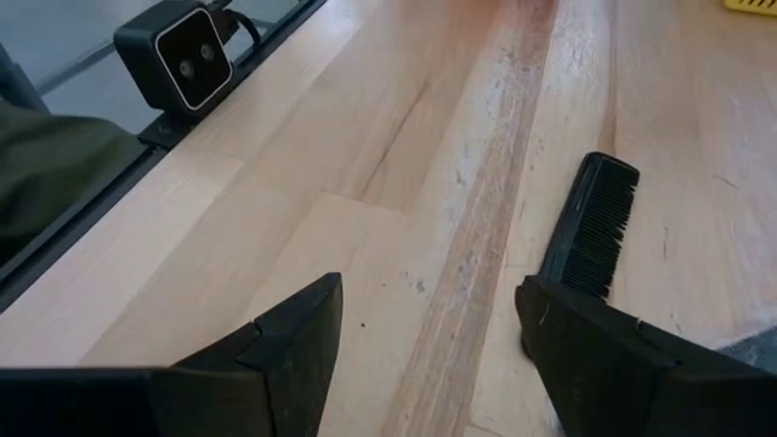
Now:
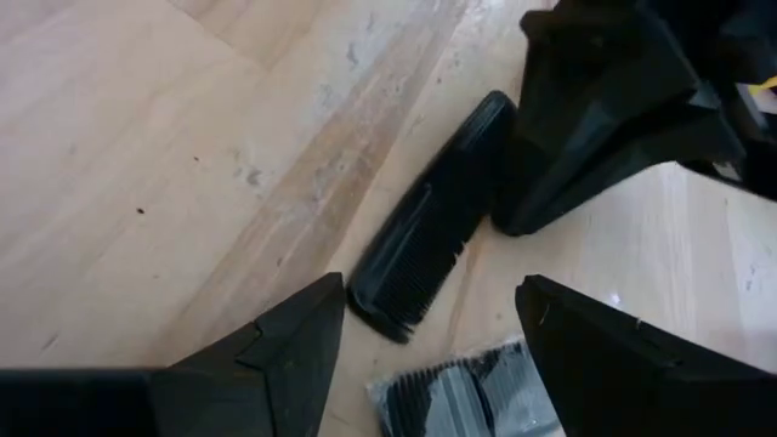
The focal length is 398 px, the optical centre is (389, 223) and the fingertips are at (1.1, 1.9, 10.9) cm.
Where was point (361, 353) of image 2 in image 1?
[532, 392]
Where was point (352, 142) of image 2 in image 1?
[478, 239]
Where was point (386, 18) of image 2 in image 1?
[476, 142]
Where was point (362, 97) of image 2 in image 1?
[475, 205]
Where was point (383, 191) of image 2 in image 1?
[513, 267]
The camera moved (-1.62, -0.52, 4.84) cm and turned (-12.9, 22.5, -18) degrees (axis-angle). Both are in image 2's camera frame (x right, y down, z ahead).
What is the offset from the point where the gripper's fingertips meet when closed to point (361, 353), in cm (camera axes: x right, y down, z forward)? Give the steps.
Match in image 1: (532, 392)
Lens distortion: small
Corrected for the turn = (532, 392) rotated by (12.9, -22.5, 18) degrees = (329, 299)
Shift in y = 299 − 353 = -54 px
Pixels from centre = 299 − 223 = 76 px
Depth = (focal length × move down − pixels from centre × move ahead) / shift = (398 × (-0.52) − 76 × 4.84) / (-54) = (-206.96 − 367.84) / (-54) = -574.8 / (-54) = 10.6 cm
Right of the camera = (x − centre x) × depth / focal length = (361 − 389) × 10.6 / 398 = -0.7 cm
Down from the camera = (y − centre y) × depth / focal length = (353 − 223) × 10.6 / 398 = 3.5 cm
Offset = (right, down, depth) − fingertips = (-0.7, 3.5, 10.6) − (1.1, 1.9, 10.9) = (-1.8, 1.6, -0.3) cm
Between the fingers? maybe
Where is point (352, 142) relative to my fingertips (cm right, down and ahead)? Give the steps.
Match in image 1: (478, 239)
Lens distortion: small
Corrected for the turn = (478, 239) rotated by (12.9, -22.5, 18) degrees = (327, 151)
Shift in x = 327 − 352 = -25 px
Pixels from centre = 327 − 389 = -62 px
Depth = (focal length × move right − pixels from centre × move ahead) / shift = (398 × (-1.62) − (-62) × 4.84) / (-25) = (-644.76 − (-300.08)) / (-25) = -344.68 / (-25) = 13.8 cm
Right of the camera = (x − centre x) × depth / focal length = (352 − 389) × 13.8 / 398 = -1.3 cm
Down from the camera = (y − centre y) × depth / focal length = (142 − 223) × 13.8 / 398 = -2.8 cm
Offset = (right, down, depth) − fingertips = (-1.3, -2.8, 13.8) − (1.1, 1.9, 10.9) = (-2.4, -4.7, 2.9) cm
Between the fingers? no
